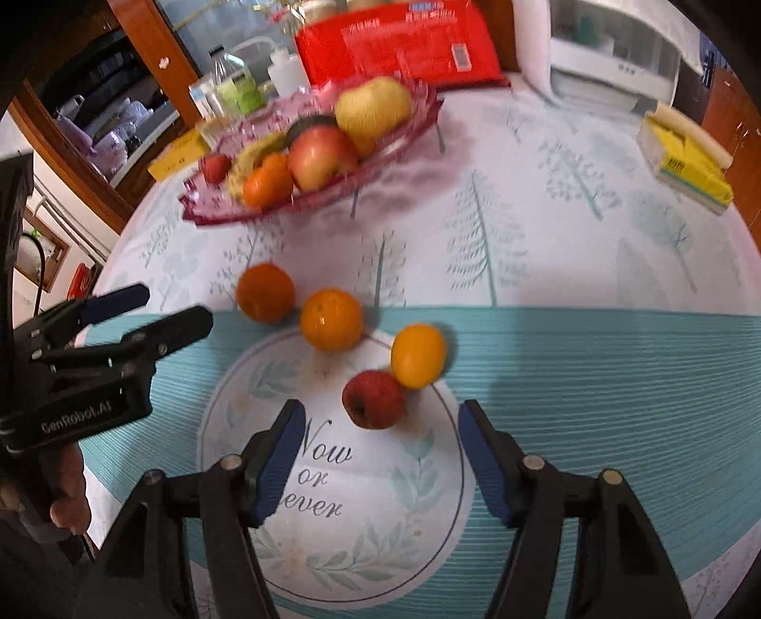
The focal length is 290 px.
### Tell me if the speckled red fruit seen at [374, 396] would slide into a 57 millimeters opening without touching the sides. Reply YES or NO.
YES

